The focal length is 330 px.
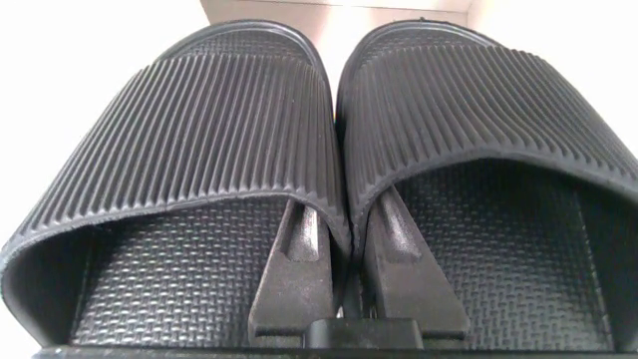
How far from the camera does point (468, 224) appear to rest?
0.116 m

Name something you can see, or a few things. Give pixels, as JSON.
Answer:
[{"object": "black slippers", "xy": [210, 140]}]

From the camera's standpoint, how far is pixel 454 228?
115 mm
